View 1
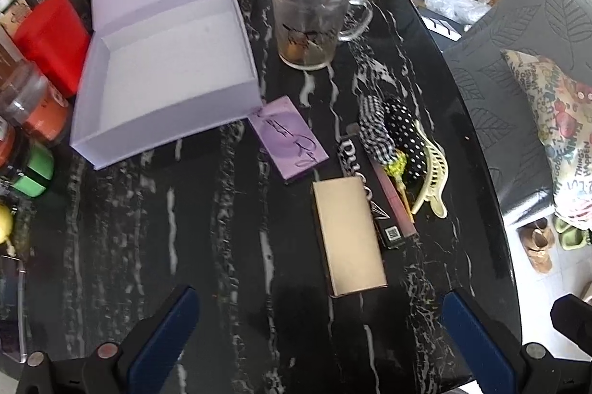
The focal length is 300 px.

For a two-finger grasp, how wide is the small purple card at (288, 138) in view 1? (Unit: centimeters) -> 5.1 centimeters.
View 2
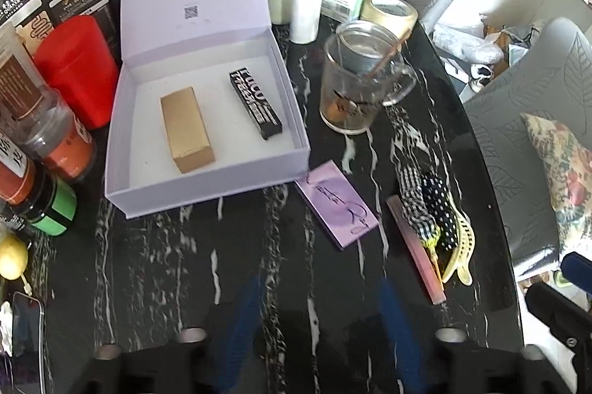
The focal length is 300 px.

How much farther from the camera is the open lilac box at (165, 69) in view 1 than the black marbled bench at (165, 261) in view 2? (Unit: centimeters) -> 4.9 centimeters.
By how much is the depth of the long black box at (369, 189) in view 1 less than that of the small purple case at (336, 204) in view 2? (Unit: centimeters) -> 4.3 centimeters.
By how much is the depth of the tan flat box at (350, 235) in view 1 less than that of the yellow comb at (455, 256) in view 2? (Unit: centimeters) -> 6.3 centimeters.
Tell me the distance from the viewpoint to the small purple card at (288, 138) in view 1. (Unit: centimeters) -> 29.5 centimeters.
